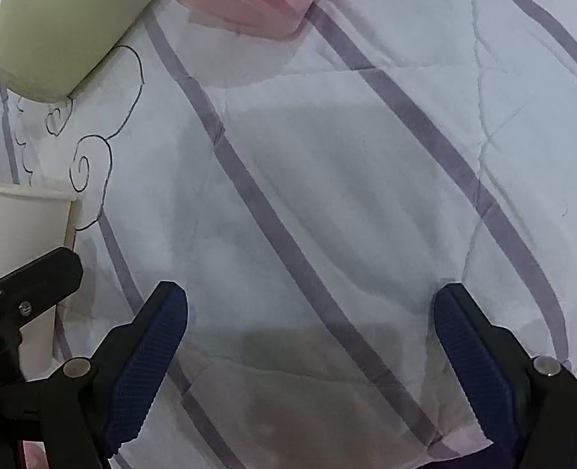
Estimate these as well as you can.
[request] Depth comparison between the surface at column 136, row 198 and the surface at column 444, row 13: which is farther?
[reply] the surface at column 136, row 198
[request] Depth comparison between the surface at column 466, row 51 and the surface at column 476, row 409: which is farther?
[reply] the surface at column 466, row 51
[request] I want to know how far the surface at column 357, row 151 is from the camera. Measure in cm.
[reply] 12.6 cm
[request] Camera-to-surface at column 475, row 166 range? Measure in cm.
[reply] 11.3 cm
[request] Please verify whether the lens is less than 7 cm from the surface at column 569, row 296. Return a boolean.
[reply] false
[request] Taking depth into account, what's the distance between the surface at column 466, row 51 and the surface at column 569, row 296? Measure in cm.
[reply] 9.2 cm
